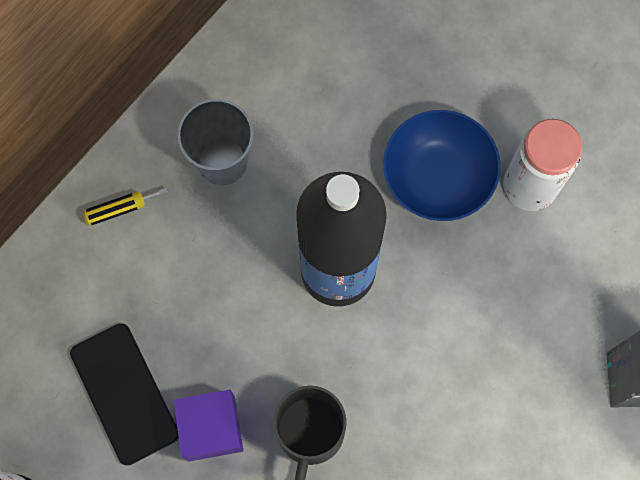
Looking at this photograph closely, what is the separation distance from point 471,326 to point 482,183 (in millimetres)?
170

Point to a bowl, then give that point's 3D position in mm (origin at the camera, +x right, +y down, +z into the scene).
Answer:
(441,165), at (146, -89, 1347)

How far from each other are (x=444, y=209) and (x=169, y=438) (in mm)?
414

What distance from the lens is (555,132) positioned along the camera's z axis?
1206mm

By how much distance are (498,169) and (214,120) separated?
1.102 ft

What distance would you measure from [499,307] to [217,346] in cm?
33.0

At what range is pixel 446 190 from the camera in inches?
52.70

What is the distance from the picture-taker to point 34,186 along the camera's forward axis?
59.36 inches

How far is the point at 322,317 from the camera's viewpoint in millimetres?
1303

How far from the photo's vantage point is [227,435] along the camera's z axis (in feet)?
3.958

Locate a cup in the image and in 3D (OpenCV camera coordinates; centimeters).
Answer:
(216,140), at (-12.5, -12.0, 135.5)

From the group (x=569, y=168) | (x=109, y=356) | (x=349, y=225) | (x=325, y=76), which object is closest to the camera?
(x=349, y=225)

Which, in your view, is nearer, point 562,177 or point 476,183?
point 562,177

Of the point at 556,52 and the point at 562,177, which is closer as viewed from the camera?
the point at 562,177

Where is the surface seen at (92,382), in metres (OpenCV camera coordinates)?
(-0.259, 0.162, 1.276)

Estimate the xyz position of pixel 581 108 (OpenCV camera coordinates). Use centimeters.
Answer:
(31.9, -16.0, 137.0)

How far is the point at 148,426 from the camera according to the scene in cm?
126.3

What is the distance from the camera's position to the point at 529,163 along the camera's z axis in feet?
3.972

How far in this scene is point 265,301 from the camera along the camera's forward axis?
1308mm
